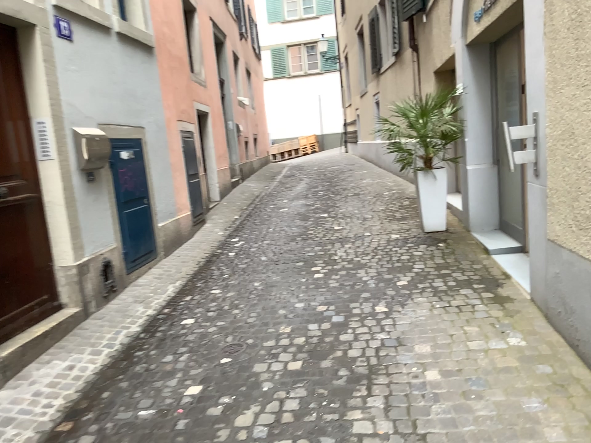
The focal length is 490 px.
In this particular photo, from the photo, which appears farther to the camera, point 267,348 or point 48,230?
point 48,230

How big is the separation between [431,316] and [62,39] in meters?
3.49

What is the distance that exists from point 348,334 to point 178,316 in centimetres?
143

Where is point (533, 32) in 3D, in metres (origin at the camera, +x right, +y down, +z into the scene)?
(1.39, -1.09, 2.81)

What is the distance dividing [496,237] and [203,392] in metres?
3.42

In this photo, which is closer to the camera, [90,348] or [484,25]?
[90,348]

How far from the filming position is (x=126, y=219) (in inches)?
179

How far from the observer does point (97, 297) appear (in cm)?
399

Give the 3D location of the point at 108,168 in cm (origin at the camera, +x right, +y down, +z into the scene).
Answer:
(-158, -46, 426)

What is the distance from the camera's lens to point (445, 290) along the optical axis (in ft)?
12.2

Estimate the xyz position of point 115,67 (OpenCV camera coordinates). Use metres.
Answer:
(-1.60, -1.42, 4.49)

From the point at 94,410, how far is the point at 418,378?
1.77 metres

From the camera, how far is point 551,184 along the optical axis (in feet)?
9.55

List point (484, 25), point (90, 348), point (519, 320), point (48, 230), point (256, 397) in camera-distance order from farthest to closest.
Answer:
point (484, 25) > point (48, 230) > point (90, 348) > point (519, 320) > point (256, 397)

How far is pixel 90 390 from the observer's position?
2.89 metres

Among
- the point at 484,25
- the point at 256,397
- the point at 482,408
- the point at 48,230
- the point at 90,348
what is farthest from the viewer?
the point at 484,25

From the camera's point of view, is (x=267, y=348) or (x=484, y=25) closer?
(x=267, y=348)

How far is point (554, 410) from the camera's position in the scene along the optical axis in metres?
2.23

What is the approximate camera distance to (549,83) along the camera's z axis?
2719 millimetres

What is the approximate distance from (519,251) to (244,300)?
7.97 feet

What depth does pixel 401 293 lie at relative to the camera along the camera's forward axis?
149 inches

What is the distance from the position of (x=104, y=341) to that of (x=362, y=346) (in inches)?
72.8

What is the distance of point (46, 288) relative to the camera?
3697mm
